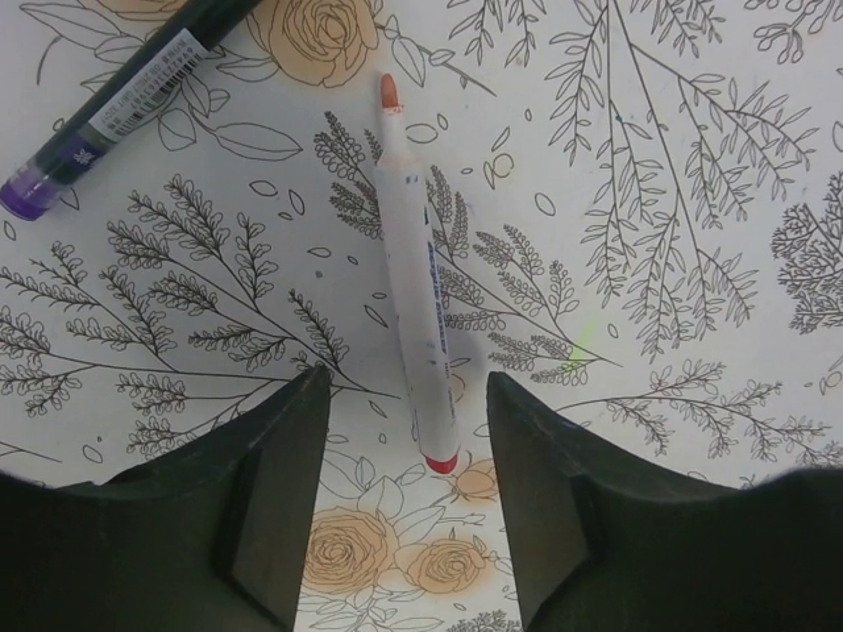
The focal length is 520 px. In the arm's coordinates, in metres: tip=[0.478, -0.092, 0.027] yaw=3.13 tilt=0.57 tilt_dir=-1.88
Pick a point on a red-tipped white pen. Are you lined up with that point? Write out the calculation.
Red-tipped white pen: at (415, 283)
Going straight down, the gripper lands at: (405, 380)
Error right in the image ≈ 0.003 m
Error up in the image ≈ 0.030 m
Image right, in the arm's axes = (cos(yaw), sin(yaw)) = (cos(3.13), sin(3.13)) = (-1.000, 0.012)
Image up, in the arm's axes = (-sin(yaw), cos(yaw)) = (-0.012, -1.000)
Move = error right · image right + error up · image up = 0.003 · (-1.000, 0.012) + 0.030 · (-0.012, -1.000) = (-0.003, -0.030) m
Goal = tip + move = (0.478, -0.092) + (-0.003, -0.030) = (0.475, -0.122) m
Distance to move = √((-0.003)² + (-0.030)²) = 0.030 m
Lined up (within 0.02 m)? 0.030 ≥ 0.02, so no
